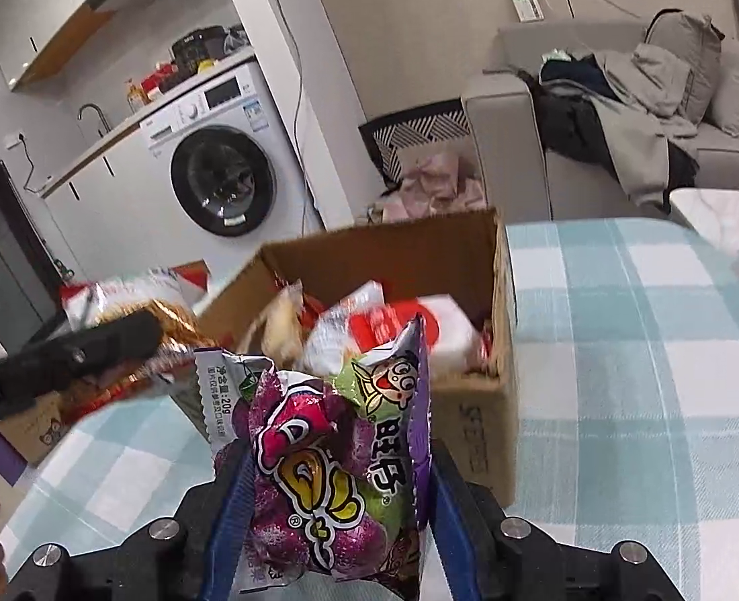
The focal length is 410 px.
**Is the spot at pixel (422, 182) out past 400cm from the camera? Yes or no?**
No

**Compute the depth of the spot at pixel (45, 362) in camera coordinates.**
~11.5cm

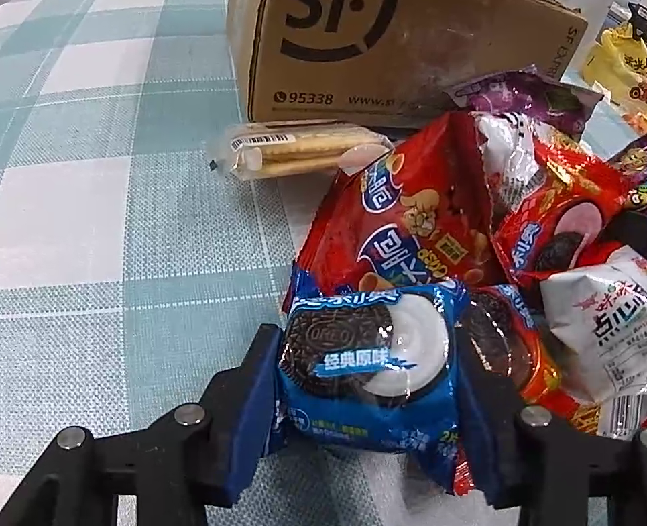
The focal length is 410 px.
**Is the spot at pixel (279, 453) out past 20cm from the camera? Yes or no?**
No

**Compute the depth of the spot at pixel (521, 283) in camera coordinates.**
~14.8cm

